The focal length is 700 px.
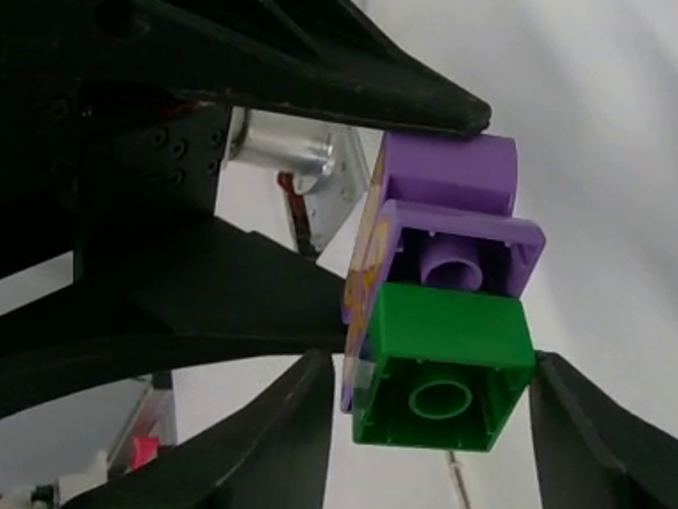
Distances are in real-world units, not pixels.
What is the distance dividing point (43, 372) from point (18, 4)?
8.6cm

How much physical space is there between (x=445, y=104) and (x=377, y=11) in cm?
46.2

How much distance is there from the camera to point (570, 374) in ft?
0.401

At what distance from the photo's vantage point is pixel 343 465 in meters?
0.537

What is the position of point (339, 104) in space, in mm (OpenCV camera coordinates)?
(0, -32, 152)

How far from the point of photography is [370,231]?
16.6cm

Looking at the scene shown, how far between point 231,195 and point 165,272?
2.067ft

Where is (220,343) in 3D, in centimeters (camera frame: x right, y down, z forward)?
(-3.0, 2.3, 18.8)

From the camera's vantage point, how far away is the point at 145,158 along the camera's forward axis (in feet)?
0.650

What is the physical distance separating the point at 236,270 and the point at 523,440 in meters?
0.229

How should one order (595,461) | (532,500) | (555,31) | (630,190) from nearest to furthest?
(595,461)
(630,190)
(532,500)
(555,31)

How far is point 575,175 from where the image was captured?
0.362m

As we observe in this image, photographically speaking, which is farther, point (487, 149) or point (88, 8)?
point (487, 149)

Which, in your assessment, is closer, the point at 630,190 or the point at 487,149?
the point at 487,149

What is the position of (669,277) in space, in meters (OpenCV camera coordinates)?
(0.150, 0.010, 0.301)

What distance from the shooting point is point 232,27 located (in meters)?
0.165

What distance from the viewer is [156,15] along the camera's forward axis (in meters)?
0.139

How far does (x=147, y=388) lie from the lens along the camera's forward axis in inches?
38.76

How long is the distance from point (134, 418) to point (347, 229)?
1.986ft

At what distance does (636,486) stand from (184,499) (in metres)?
0.049

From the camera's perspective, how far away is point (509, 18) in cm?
42.9

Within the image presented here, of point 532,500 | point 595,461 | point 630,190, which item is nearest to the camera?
point 595,461

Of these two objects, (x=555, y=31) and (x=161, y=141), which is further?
(x=555, y=31)
